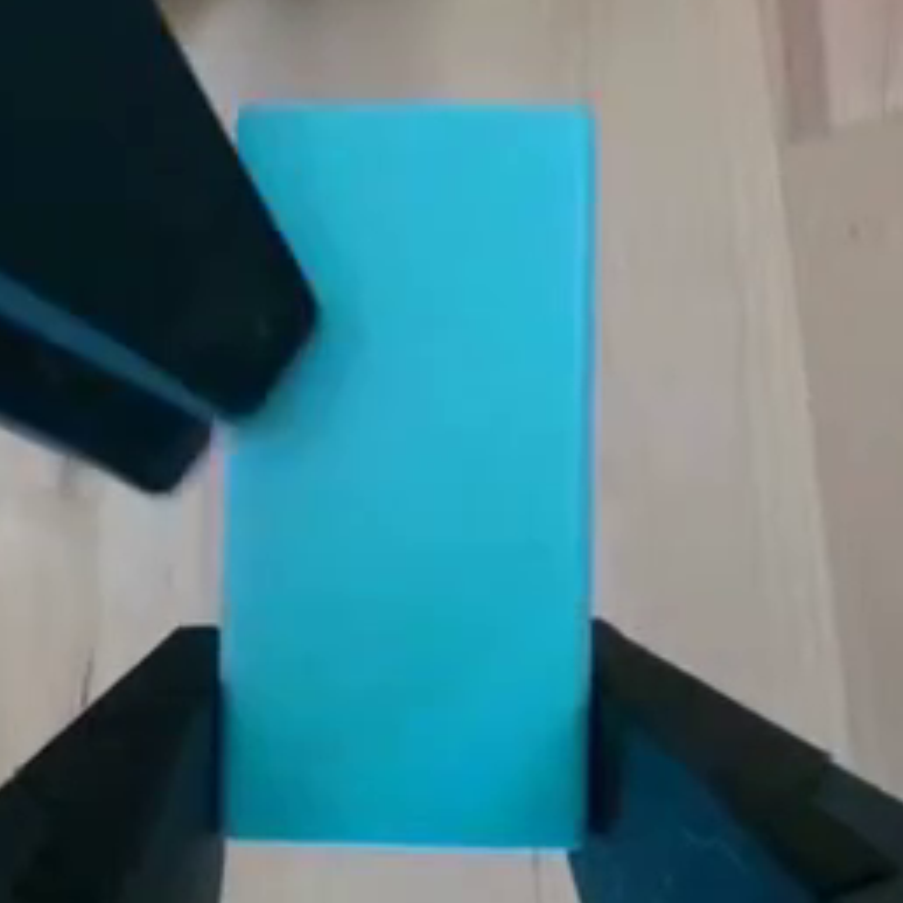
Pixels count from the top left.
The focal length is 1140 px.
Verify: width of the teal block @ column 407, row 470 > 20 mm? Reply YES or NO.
YES
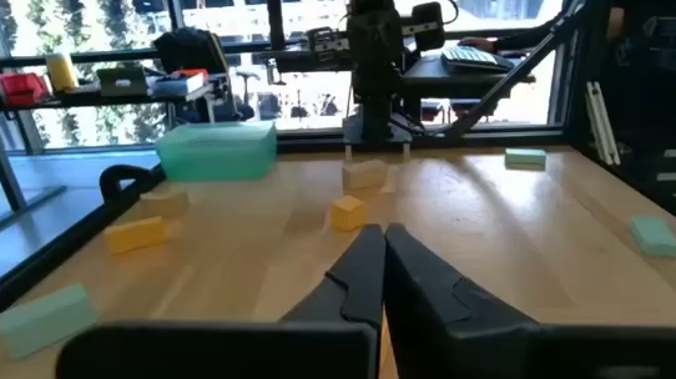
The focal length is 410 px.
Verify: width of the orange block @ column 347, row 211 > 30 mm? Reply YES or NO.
YES
